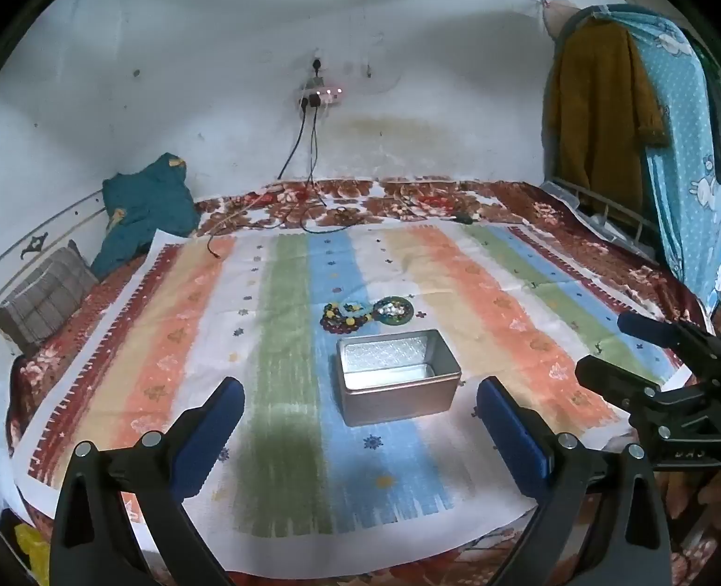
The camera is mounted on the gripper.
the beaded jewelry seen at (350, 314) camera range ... 20.2 inches.
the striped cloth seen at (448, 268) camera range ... 26.2 inches.
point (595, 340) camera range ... 16.9 inches.
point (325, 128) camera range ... 39.6 inches.
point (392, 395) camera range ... 11.9 inches.
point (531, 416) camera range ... 3.0 inches.
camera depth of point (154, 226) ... 29.5 inches.
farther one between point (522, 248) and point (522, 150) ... Point (522, 150).
